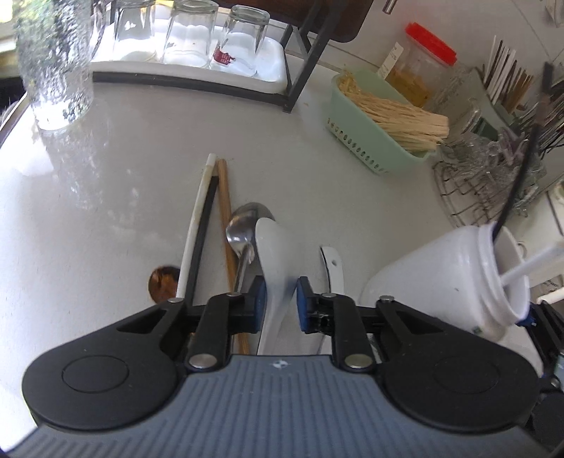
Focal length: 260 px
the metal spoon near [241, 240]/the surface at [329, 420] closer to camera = surface at [329, 420]
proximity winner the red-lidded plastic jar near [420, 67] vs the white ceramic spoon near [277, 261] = white ceramic spoon
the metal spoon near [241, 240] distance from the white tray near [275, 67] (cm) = 25.3
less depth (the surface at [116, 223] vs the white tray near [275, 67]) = surface at [116, 223]
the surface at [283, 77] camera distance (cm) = 28.8
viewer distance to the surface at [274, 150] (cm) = 25.9
